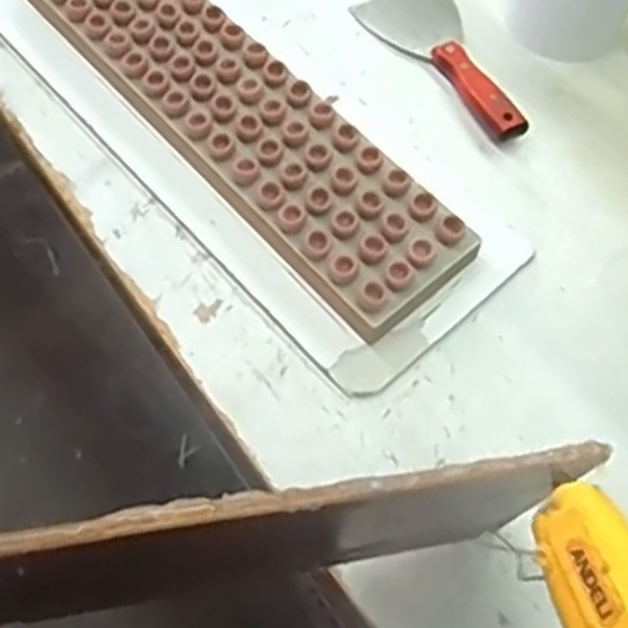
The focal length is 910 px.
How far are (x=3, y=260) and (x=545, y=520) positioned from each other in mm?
1355

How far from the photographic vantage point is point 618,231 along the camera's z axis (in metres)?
0.75

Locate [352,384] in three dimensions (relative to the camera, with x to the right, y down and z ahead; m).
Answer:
(0.028, 0.052, 0.678)

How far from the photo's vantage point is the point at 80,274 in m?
1.60

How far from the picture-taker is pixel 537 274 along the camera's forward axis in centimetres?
73.1

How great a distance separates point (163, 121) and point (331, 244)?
18.8cm

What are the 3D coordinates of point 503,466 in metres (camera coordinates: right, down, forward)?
(0.099, 0.079, 0.488)

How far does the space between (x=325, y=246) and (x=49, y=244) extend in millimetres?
1054

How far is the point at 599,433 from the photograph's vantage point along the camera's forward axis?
67.2cm

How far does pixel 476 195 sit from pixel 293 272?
17.4 cm

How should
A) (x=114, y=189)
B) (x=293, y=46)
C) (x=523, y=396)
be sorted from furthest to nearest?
(x=293, y=46) → (x=114, y=189) → (x=523, y=396)

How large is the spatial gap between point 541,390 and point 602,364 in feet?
0.18

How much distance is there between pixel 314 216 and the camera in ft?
2.28

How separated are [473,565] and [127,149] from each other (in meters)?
0.43

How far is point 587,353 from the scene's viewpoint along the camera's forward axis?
0.70 meters

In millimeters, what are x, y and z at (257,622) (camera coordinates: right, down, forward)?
(-84, 453, 1379)

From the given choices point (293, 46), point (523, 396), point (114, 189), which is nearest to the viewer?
point (523, 396)

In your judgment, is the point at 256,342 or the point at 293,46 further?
the point at 293,46

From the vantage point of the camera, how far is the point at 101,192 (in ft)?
2.45

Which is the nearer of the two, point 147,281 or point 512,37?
point 147,281

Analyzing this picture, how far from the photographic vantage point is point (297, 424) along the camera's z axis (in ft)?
2.18

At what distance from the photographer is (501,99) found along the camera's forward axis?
0.79 meters

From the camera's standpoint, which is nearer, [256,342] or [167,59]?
[256,342]
